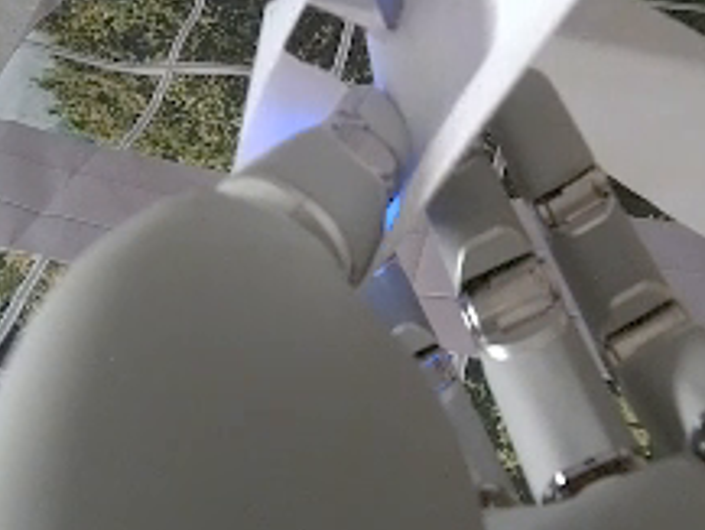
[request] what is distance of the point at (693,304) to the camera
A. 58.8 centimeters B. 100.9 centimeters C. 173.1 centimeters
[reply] A.
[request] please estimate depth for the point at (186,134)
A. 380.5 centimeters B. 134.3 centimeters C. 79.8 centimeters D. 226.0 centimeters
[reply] C.
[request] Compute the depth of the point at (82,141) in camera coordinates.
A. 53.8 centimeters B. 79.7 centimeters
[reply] B.
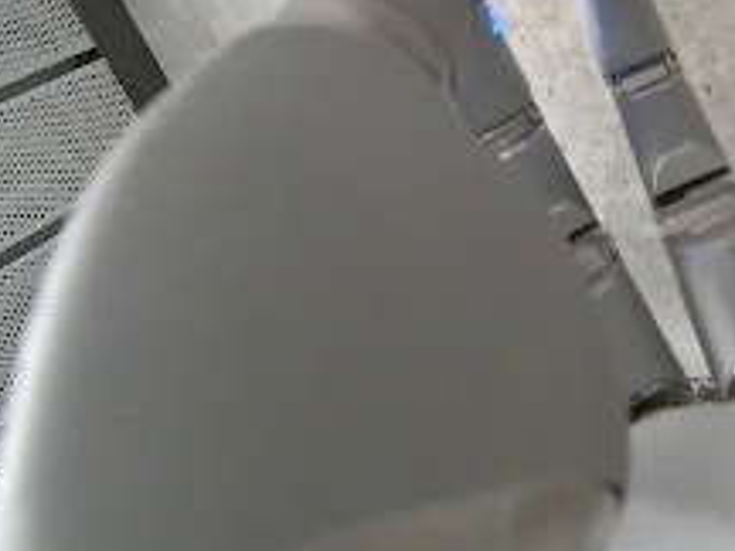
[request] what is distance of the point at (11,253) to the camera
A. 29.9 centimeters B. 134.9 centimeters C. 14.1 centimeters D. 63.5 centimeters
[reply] B.
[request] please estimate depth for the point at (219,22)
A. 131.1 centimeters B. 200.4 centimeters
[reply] A.
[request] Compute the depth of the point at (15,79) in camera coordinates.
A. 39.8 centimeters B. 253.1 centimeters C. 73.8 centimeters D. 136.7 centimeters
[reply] D.
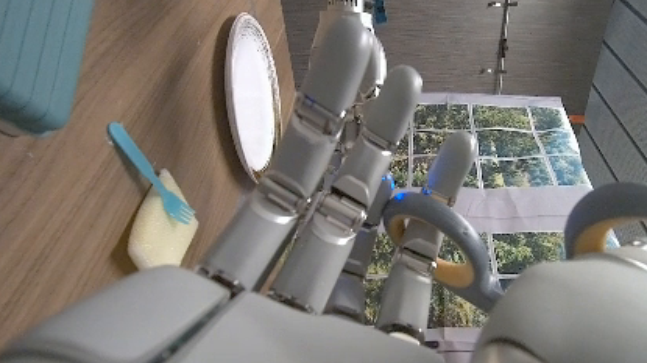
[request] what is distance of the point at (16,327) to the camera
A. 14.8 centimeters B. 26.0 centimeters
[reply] B.
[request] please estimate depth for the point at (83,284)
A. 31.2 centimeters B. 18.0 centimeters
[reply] A.
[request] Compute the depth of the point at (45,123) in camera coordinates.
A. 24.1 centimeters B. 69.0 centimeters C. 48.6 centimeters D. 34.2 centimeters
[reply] A.
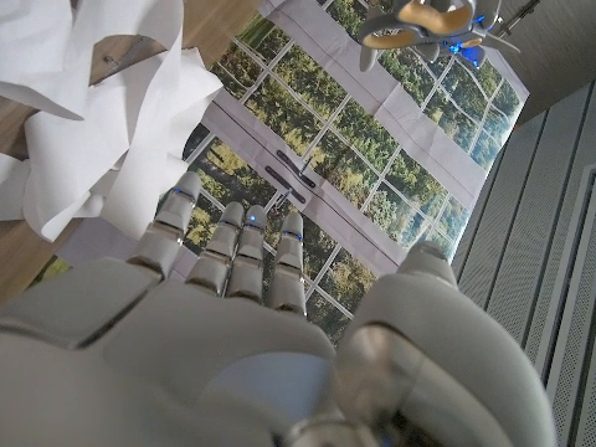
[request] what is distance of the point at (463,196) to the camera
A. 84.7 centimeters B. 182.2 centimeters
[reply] A.
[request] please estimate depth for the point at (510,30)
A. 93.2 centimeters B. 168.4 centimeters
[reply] B.
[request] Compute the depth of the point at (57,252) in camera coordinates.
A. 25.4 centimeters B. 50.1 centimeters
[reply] B.
